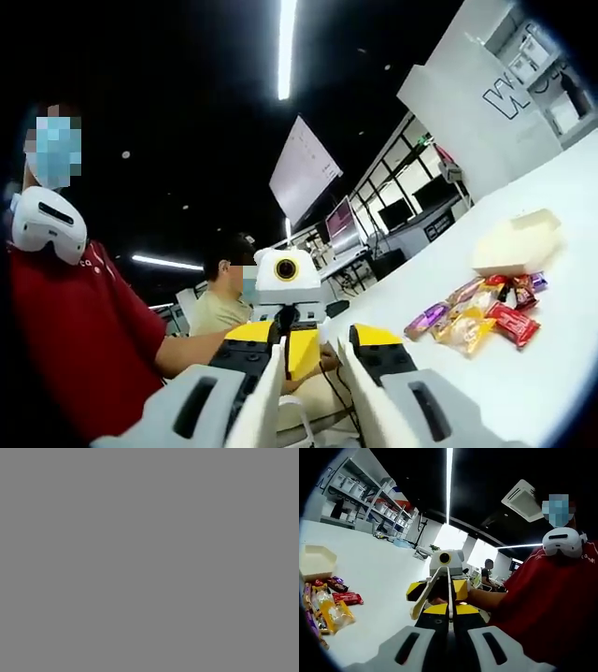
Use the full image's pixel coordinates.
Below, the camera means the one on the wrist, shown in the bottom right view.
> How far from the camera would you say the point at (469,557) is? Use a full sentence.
The camera is separated from the point at (469,557) by 534 centimeters.
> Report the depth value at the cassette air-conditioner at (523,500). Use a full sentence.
Along the camera's viewing axis, the cassette air-conditioner at (523,500) is 131 centimeters out.
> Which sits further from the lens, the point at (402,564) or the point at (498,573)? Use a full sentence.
In terms of distance to the camera, between the point at (498,573) and the point at (402,564) the larger belongs to the point at (498,573).
